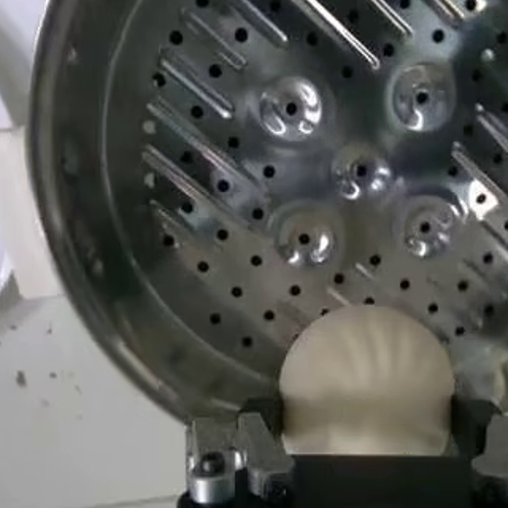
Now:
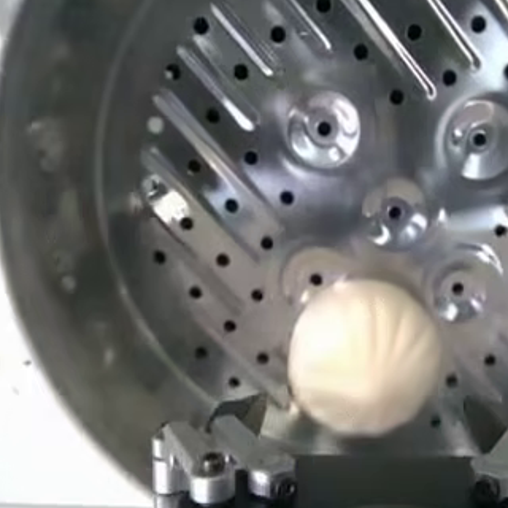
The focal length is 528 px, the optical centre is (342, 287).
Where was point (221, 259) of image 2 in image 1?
[221, 234]
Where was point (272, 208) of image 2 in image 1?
[258, 183]
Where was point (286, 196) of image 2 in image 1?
[268, 170]
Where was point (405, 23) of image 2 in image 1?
[345, 9]
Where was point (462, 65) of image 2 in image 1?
[397, 37]
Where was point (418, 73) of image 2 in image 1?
[362, 50]
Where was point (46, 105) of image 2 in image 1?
[64, 117]
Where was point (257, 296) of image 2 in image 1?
[256, 261]
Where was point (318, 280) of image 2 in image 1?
[305, 239]
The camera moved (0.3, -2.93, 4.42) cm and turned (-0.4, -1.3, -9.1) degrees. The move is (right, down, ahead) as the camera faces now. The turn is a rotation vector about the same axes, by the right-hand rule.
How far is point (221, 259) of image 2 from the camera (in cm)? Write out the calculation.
Match in image 1: (221, 234)
Lens distortion: small
Without the rotation = (221, 234) rotated by (0.4, 1.3, 9.1) degrees = (244, 213)
Shift in y = 213 - 259 = -46 px
Pixels from centre = 213 - 287 = -74 px
Depth = (focal length × move down - pixels from centre × move ahead) / shift = (528 × (-2.93) - (-74) × 4.42) / (-46) = (-1547.04 - (-327.08)) / (-46) = -1219.96 / (-46) = 26.5 cm
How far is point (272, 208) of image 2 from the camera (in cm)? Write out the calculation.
Match in image 1: (258, 183)
Lens distortion: small
Without the rotation = (258, 183) rotated by (0.4, 1.3, 9.1) degrees = (288, 168)
Shift in y = 168 - 208 = -40 px
Pixels from centre = 168 - 287 = -119 px
Depth = (focal length × move down - pixels from centre × move ahead) / shift = (528 × (-2.93) - (-119) × 4.42) / (-40) = (-1547.04 - (-525.98)) / (-40) = -1021.06 / (-40) = 25.5 cm
